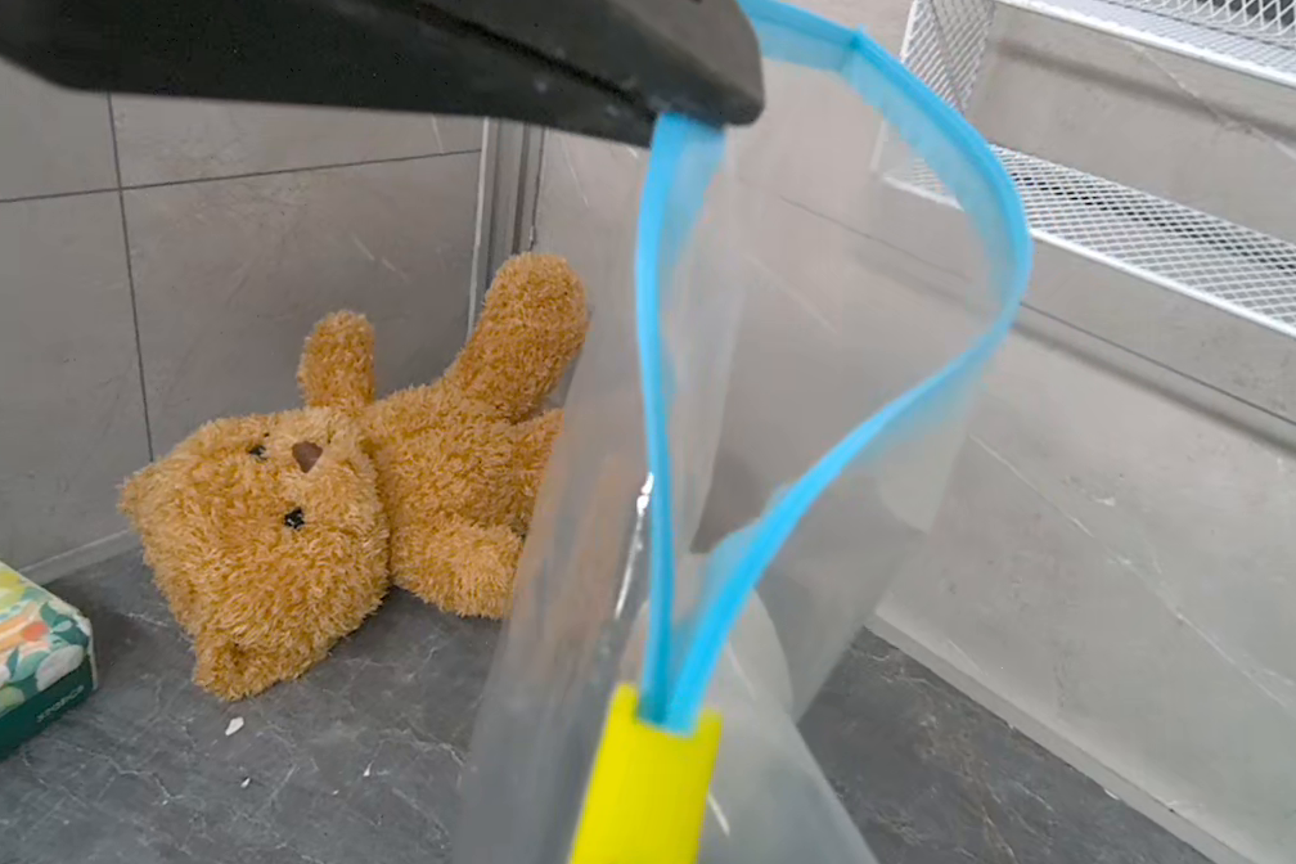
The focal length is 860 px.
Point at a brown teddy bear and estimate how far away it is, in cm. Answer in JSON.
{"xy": [310, 507], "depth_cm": 43.6}
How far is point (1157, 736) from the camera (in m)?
0.53
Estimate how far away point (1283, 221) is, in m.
0.42
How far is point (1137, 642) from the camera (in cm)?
51.7
